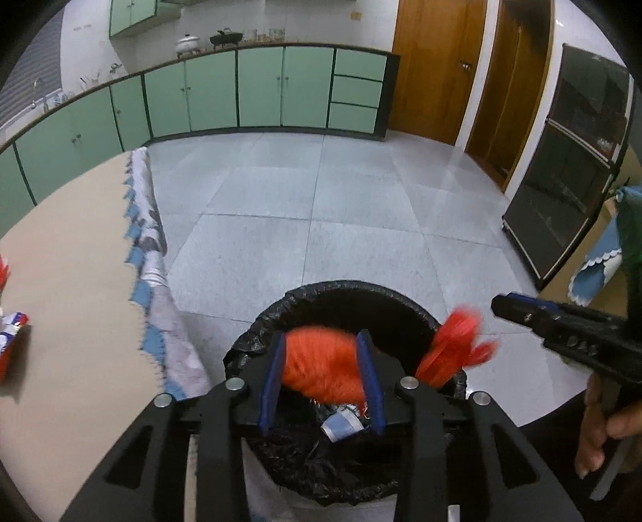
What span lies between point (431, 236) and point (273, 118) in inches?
57.63

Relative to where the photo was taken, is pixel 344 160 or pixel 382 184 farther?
pixel 344 160

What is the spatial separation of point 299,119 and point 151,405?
196.3cm

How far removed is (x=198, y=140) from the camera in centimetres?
161.4

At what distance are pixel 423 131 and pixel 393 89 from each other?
2.737 feet

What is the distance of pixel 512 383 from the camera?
55.3cm

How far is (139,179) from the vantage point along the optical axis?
21.2 cm

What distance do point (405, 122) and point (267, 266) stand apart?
6.908 feet

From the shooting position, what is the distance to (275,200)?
1.053 meters

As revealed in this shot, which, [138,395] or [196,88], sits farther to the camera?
[196,88]

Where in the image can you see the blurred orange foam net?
(321, 366)

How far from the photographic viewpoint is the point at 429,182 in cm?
133.7

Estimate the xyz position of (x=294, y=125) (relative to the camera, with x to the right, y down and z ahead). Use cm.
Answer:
(-20.0, -113.6, 163.7)

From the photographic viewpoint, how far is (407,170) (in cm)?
142.2

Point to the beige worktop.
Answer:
(72, 257)

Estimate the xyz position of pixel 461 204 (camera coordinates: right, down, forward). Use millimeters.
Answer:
(814, -398, 1215)

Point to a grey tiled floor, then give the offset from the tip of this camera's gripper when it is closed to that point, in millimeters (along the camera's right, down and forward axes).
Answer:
(361, 192), offset (201, -429, 1026)

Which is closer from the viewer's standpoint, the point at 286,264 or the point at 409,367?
the point at 409,367

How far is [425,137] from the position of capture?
81.19 inches

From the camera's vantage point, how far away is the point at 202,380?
102 mm
